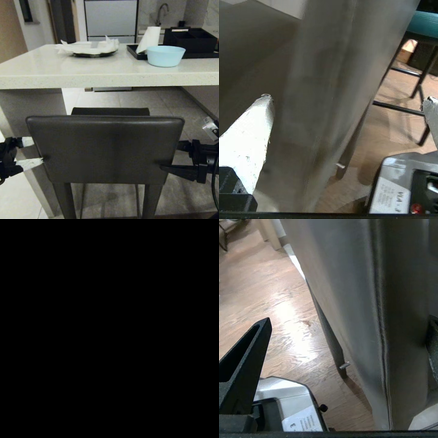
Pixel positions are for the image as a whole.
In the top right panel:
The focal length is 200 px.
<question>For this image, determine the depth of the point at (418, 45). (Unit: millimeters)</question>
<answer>About 1488 mm.</answer>
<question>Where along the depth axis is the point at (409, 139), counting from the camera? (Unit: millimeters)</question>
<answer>About 1057 mm.</answer>
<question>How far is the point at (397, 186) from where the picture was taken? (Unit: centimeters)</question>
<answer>About 58.3 cm.</answer>
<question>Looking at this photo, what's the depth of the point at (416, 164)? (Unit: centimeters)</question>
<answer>About 64.9 cm.</answer>
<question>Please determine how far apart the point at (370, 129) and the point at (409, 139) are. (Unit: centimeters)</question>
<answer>About 21.8 cm.</answer>
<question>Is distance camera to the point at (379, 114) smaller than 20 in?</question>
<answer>No.</answer>
